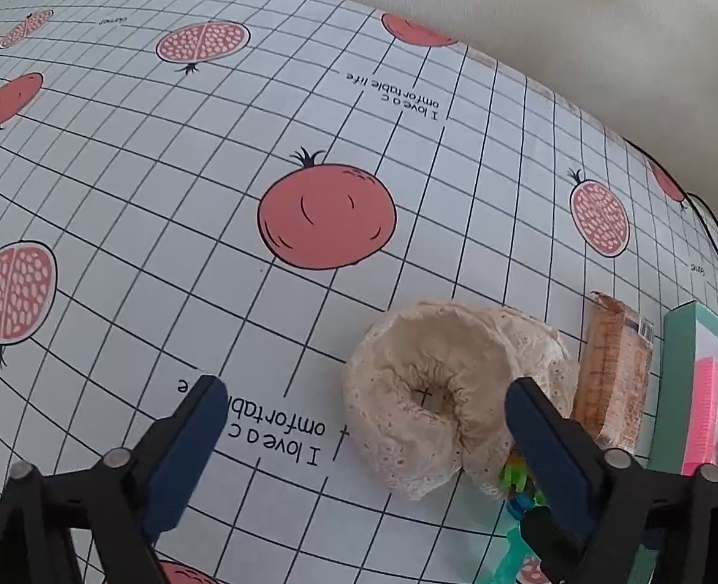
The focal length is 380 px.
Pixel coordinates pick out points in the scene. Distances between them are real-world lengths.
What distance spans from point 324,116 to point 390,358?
0.152 meters

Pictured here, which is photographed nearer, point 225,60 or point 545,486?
point 545,486

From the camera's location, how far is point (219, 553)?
0.127 m

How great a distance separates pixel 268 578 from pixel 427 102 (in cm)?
29.1

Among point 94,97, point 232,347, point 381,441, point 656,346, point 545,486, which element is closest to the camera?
point 545,486

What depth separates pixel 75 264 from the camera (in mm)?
153

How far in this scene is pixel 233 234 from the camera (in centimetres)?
17.6

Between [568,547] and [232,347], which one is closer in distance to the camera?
[568,547]

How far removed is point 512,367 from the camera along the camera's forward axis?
136 millimetres

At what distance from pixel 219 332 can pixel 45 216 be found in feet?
0.428

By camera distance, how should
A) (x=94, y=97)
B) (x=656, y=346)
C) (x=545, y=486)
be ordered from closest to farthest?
1. (x=545, y=486)
2. (x=94, y=97)
3. (x=656, y=346)

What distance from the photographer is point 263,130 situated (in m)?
0.200

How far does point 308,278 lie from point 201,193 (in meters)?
0.074

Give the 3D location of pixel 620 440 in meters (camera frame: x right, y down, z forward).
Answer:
(0.138, 0.081, 0.153)

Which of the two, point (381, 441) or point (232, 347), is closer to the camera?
point (381, 441)

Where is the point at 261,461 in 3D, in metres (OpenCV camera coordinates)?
(-0.041, 0.072, 0.145)

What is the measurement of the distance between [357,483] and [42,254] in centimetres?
19.9

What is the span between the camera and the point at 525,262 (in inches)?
8.06

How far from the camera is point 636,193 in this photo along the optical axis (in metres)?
0.259

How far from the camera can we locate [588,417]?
0.165 metres

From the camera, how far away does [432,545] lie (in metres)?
0.144

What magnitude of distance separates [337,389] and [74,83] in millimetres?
283

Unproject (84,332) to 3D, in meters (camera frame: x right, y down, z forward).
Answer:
(-0.131, 0.021, 0.144)
